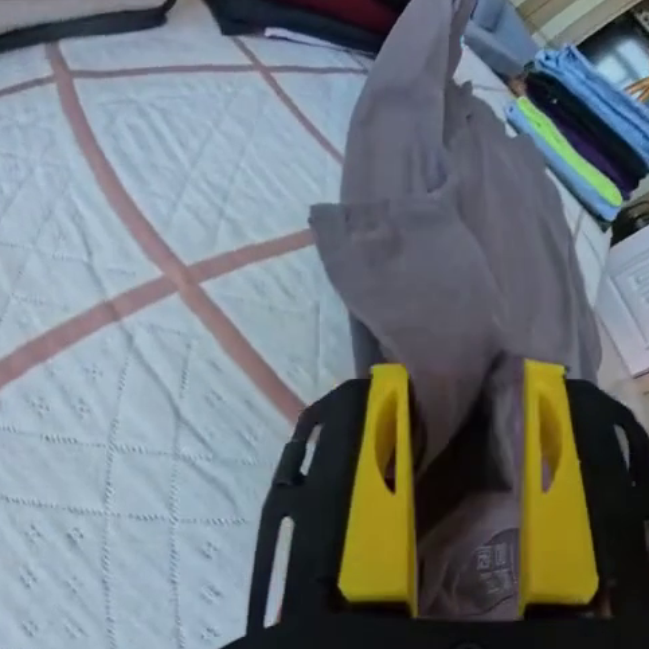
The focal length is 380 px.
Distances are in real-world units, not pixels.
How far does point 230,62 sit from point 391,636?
0.430m

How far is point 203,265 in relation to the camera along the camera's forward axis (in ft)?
0.719

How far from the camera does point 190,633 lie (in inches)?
4.85

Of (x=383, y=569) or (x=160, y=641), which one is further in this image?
(x=160, y=641)

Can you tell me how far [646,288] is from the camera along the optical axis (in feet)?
6.288

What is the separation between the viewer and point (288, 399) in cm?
20.2

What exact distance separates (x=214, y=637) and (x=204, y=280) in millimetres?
175

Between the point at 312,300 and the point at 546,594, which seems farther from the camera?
the point at 312,300

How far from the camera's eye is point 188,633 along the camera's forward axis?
0.123 meters

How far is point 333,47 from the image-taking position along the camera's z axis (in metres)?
0.446

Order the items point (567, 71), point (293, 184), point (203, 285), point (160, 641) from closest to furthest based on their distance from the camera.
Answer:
point (160, 641)
point (203, 285)
point (293, 184)
point (567, 71)

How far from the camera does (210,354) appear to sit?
0.196 metres

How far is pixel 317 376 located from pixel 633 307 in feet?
9.140

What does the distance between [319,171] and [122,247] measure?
17.2 cm

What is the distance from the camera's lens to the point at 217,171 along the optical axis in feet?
0.846

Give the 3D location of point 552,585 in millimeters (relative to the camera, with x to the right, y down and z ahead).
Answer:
(37, 46, 47)

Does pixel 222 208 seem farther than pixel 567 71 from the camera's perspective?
No

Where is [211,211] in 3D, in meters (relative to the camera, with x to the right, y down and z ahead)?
(-0.074, -0.071, 0.240)

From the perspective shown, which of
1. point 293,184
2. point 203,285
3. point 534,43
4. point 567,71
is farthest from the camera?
point 534,43

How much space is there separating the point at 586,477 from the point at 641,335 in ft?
9.578

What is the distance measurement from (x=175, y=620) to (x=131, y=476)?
2.42 inches

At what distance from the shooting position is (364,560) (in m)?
0.063

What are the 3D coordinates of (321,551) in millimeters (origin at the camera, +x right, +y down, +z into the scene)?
(-3, 44, 67)
